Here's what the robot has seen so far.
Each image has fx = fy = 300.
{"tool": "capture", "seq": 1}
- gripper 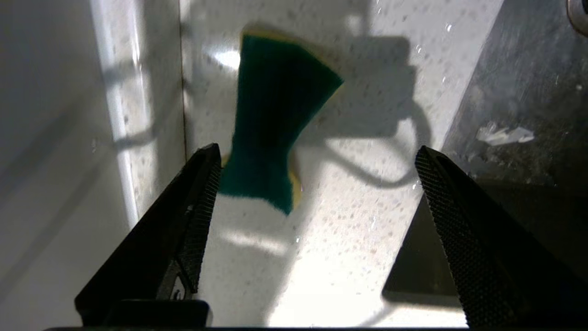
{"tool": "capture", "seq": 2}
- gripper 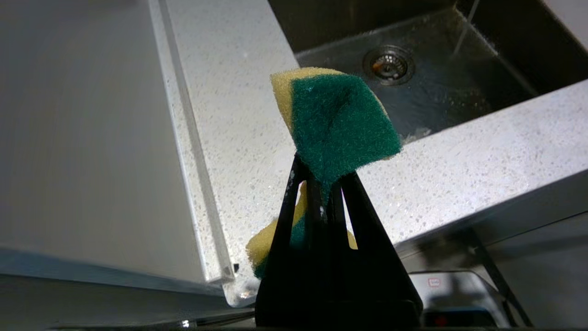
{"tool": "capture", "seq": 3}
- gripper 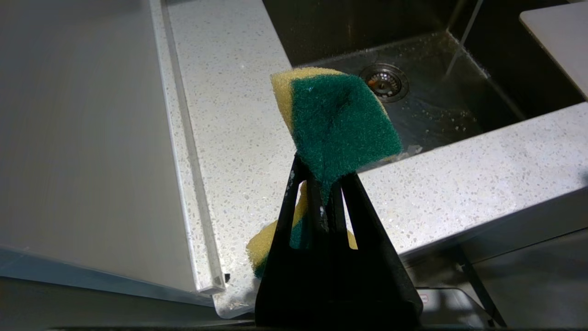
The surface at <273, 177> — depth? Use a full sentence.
The z-distance from the camera to the surface at <273, 177> is 14.0 inches.
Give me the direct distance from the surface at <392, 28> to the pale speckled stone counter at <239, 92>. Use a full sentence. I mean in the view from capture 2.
The vector from the surface at <392, 28> to the pale speckled stone counter at <239, 92> has a length of 19.6 inches.
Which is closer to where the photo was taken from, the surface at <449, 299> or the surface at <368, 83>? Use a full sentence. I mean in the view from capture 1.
Between the surface at <449, 299> and the surface at <368, 83>, the one more in the foreground is the surface at <368, 83>.
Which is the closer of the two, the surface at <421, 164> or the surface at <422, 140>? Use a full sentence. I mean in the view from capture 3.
Between the surface at <421, 164> and the surface at <422, 140>, the one more in the foreground is the surface at <421, 164>.
